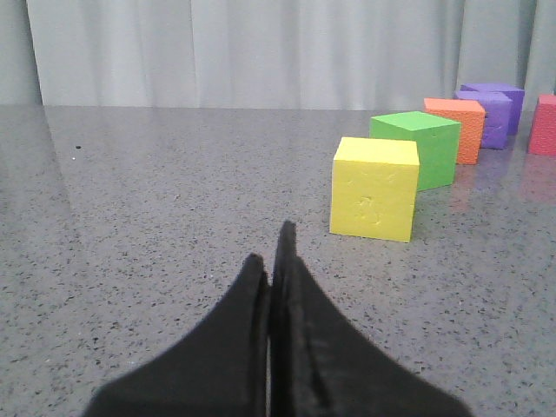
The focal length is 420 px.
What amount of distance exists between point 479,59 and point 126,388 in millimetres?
754

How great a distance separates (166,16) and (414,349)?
2.213 feet

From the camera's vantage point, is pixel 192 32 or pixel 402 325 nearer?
pixel 402 325

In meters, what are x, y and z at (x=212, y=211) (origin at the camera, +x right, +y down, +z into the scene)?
(-0.058, 0.020, 0.372)

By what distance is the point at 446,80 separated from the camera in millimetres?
714

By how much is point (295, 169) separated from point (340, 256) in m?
0.182

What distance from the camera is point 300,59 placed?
727 millimetres

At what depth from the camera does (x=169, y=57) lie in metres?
0.744

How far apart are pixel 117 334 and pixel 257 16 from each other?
60.1 cm

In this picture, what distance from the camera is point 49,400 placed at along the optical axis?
0.193 meters

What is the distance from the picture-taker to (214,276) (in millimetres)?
281

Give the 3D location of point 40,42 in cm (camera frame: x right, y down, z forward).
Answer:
(-42.0, -25.9, 75.7)

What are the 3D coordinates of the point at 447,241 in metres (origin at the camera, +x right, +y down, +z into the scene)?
(0.126, 0.039, 0.319)

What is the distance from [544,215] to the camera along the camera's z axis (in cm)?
36.0

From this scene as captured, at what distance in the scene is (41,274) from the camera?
28.6 centimetres

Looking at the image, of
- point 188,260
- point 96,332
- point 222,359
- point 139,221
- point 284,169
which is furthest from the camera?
point 284,169

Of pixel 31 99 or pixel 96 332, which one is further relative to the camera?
pixel 31 99

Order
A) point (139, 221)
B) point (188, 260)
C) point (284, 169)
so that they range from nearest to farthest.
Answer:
point (188, 260) → point (139, 221) → point (284, 169)

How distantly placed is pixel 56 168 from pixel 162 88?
0.330 meters

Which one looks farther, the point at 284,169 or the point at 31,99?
the point at 31,99

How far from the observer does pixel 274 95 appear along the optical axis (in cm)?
75.2

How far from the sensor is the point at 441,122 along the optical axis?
1.320ft

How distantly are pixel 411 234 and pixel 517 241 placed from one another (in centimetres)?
7.5
